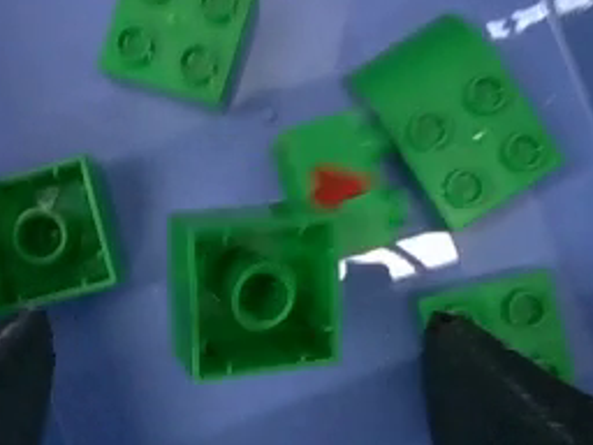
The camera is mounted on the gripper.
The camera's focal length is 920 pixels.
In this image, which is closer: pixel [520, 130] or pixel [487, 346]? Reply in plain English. Pixel [487, 346], by the look of it.
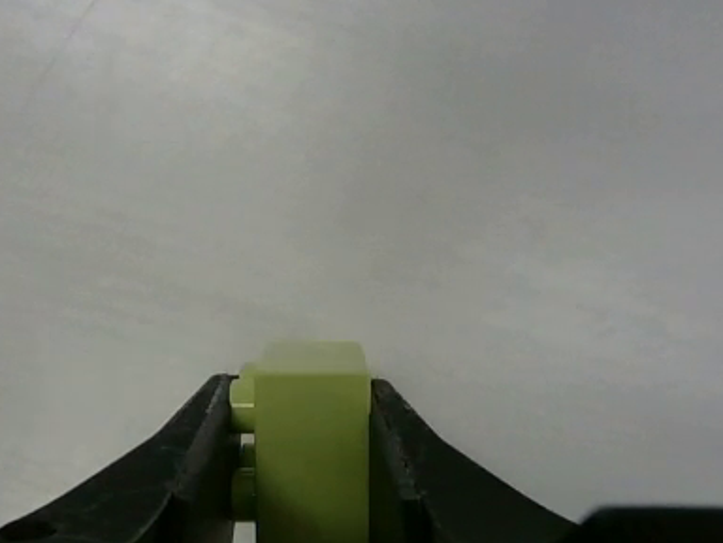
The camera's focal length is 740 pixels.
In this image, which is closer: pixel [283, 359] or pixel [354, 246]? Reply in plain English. Pixel [283, 359], by the look of it.
